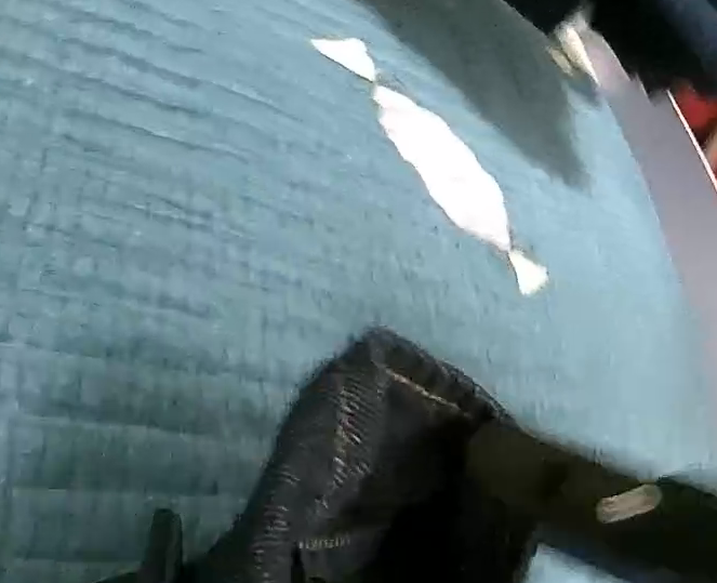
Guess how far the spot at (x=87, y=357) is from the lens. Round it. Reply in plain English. From where the picture was taken, the spot at (x=87, y=357) is about 18 centimeters away.
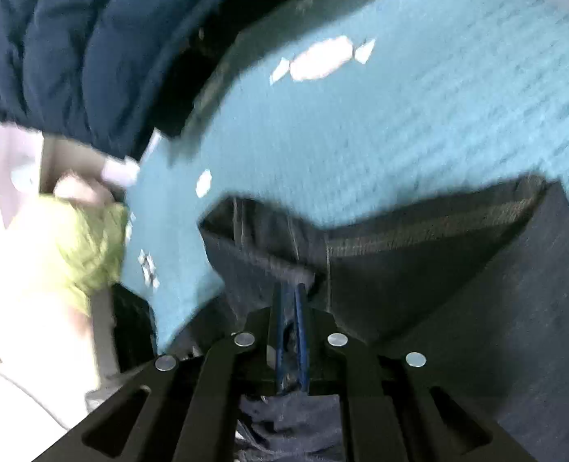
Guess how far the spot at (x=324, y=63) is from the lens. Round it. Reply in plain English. From where the picture was taken, the spot at (x=324, y=63) is about 27 centimeters away.
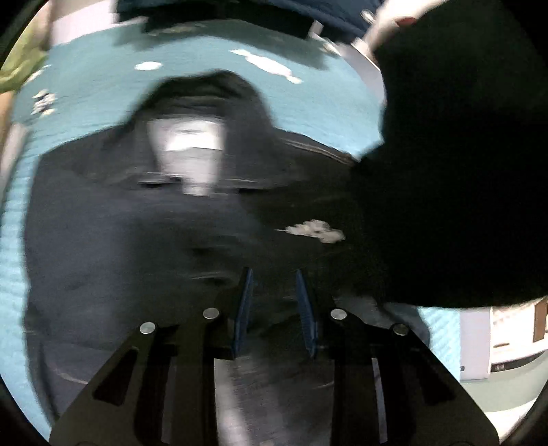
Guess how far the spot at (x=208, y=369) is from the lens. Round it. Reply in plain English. From where the picture was taken, the spot at (x=208, y=369) is about 5 centimeters away.
